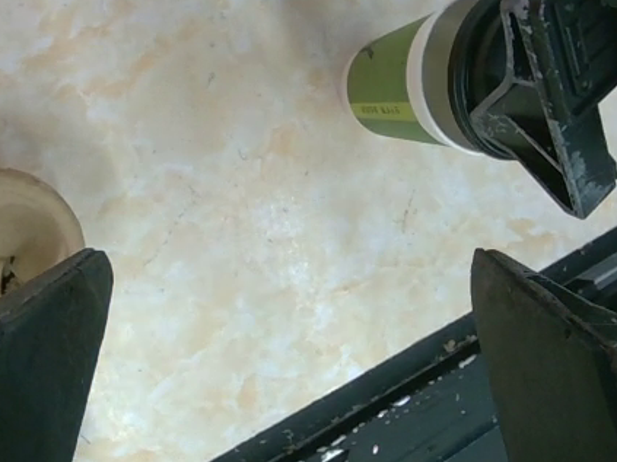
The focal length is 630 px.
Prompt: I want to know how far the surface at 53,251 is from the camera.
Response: around 0.293m

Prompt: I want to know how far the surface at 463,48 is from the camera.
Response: around 0.307m

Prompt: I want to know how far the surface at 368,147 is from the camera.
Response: around 0.440m

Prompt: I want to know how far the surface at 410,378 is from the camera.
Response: around 0.486m

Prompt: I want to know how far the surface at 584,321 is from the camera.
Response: around 0.102m

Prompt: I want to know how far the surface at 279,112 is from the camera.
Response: around 0.407m

